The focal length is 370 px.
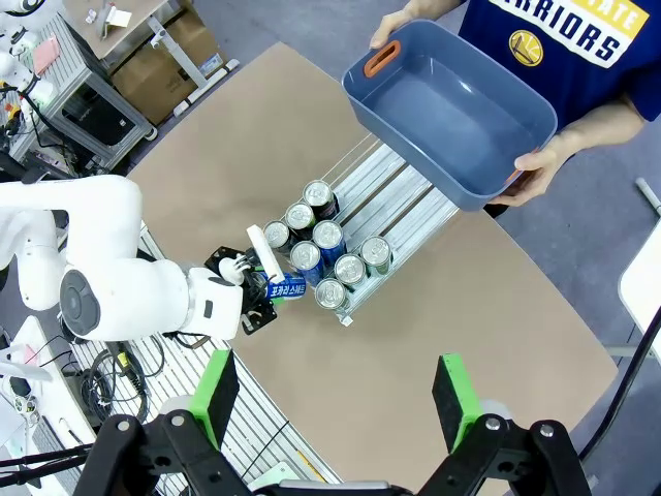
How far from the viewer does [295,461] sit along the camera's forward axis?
0.83 metres

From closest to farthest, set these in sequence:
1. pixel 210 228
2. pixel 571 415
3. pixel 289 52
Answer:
pixel 571 415 < pixel 210 228 < pixel 289 52

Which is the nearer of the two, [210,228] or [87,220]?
[87,220]

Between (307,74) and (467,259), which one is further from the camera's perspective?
(307,74)

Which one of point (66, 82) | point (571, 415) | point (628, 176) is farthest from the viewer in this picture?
point (628, 176)

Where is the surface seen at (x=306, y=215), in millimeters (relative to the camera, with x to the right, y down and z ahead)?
(-44, -76, 665)

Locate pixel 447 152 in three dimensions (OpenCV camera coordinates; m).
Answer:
(0.178, -0.161, 0.535)

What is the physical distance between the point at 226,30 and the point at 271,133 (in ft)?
5.56

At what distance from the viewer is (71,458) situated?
0.76 metres

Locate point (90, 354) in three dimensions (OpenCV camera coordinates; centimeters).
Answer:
(-75.6, 30.5, 97.7)

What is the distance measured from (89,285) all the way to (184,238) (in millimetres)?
559

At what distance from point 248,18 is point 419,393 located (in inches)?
91.05

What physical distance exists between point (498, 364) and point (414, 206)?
14.49 inches

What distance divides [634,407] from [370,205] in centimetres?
173.3

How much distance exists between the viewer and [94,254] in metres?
0.35

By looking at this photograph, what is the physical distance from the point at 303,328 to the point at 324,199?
0.876ft

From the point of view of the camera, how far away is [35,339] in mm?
978

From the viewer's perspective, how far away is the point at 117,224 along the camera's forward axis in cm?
37.1

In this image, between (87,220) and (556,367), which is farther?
(556,367)

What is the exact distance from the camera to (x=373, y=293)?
0.74 metres

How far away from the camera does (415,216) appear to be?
0.75 m

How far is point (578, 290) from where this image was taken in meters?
1.48

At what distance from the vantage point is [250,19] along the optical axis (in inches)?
78.03
